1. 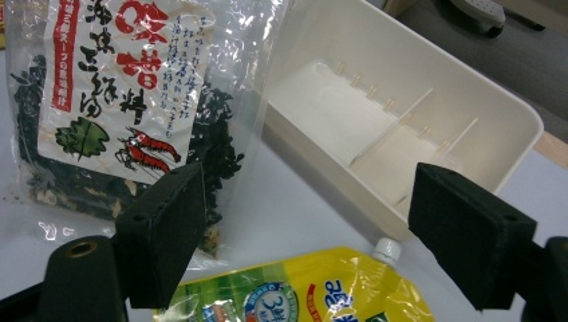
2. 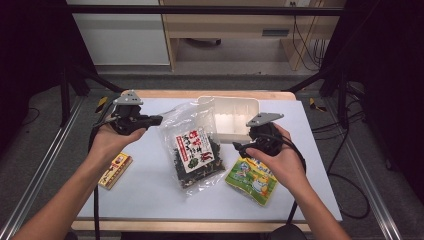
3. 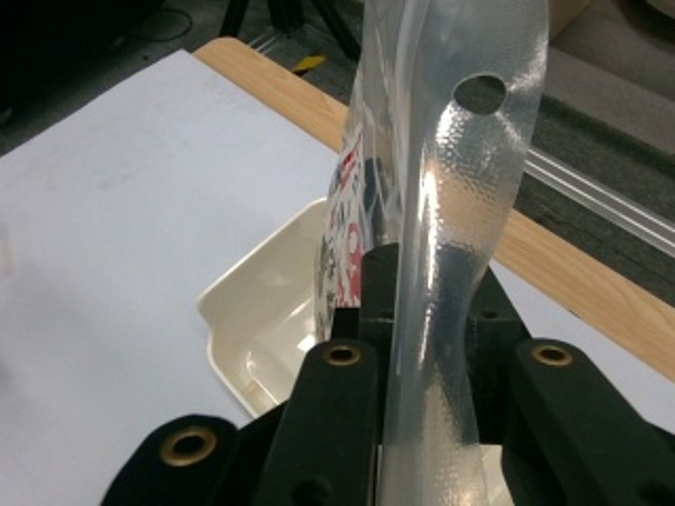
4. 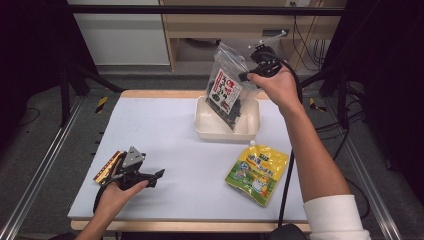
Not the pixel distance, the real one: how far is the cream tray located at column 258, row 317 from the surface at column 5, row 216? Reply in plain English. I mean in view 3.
The surface at column 5, row 216 lies at a distance from the cream tray located at column 258, row 317 of about 30 cm.
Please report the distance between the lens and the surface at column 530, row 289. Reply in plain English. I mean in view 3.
Relative to the camera, the surface at column 530, row 289 sits at a depth of 37 cm.
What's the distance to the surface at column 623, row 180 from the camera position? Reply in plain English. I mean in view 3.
The camera's distance to the surface at column 623, row 180 comes out to 111 cm.
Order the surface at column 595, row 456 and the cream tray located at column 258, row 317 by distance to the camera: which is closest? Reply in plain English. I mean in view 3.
Checking the surface at column 595, row 456 against the cream tray located at column 258, row 317, the one with less depth is the surface at column 595, row 456.
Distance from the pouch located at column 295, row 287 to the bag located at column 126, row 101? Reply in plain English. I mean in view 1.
The distance of the bag located at column 126, row 101 from the pouch located at column 295, row 287 is about 17 cm.
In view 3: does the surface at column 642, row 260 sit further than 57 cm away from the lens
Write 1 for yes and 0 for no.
1
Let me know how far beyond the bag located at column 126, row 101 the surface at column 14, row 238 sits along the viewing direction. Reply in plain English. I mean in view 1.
How much farther the surface at column 14, row 238 is than the bag located at column 126, row 101 from the camera: 5 cm.
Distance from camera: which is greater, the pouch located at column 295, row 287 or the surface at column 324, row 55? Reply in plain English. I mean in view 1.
Between the surface at column 324, row 55 and the pouch located at column 295, row 287, the one that lies farther from the camera is the surface at column 324, row 55.
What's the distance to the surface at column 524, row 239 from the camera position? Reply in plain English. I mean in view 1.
The photo places the surface at column 524, row 239 at a depth of 6 cm.
